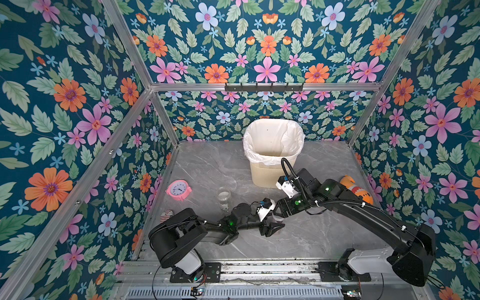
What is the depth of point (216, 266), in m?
0.77
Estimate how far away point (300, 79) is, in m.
0.94
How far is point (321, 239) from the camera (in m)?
0.84
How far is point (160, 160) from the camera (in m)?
1.09
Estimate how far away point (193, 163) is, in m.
1.12
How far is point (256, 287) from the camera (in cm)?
71.9
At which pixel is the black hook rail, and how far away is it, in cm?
(227, 88), 93.0 cm
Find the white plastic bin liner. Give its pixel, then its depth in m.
(272, 141), 0.984 m
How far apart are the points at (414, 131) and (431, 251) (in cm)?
55.7
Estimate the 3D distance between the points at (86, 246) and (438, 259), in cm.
126.3
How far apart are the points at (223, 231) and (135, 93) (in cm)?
75.8
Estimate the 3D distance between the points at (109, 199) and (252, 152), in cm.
59.6
